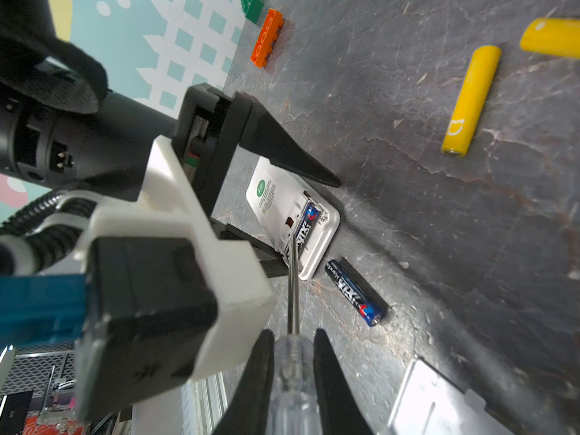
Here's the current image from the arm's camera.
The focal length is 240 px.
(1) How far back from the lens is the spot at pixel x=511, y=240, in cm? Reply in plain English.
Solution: Relative to the camera, the spot at pixel x=511, y=240 sits at a depth of 9.1 cm.
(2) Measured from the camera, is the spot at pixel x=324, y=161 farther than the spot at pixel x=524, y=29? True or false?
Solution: true
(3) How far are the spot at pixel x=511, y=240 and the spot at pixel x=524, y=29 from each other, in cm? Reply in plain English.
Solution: Going straight from the spot at pixel x=511, y=240 to the spot at pixel x=524, y=29 covers 8.2 cm.
